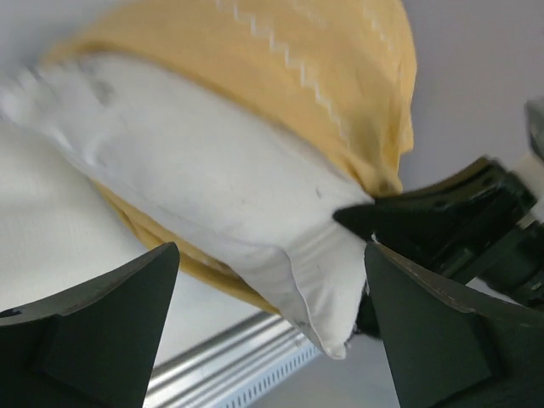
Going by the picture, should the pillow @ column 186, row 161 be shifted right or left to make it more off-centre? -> left
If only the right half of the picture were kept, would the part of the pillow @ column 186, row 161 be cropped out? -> yes
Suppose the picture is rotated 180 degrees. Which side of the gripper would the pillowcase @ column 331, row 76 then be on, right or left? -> left
